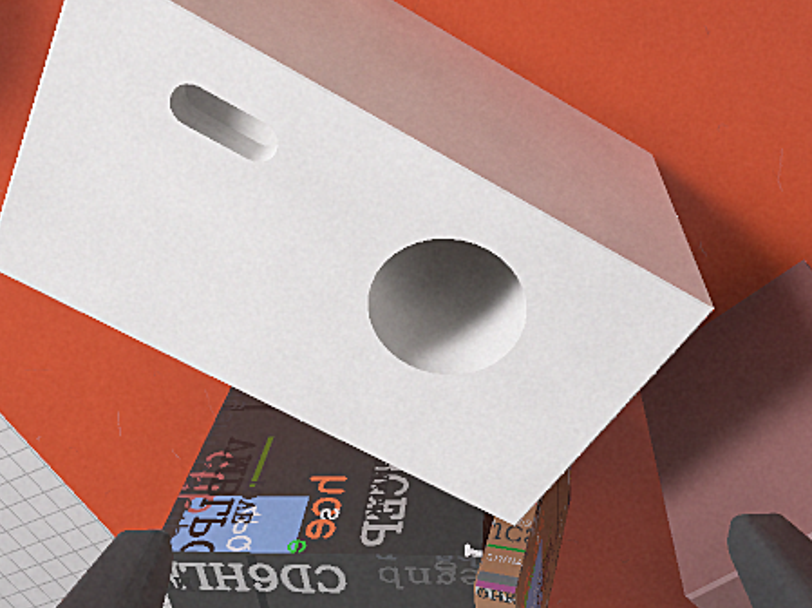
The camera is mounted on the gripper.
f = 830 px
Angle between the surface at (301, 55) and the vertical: 0 degrees
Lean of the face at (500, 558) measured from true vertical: 0 degrees
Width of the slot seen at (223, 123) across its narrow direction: 0.008 meters
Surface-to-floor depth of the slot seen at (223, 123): 0.008 meters
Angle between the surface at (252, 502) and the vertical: 0 degrees
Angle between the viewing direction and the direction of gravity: 31 degrees
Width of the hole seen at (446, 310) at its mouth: 0.030 meters
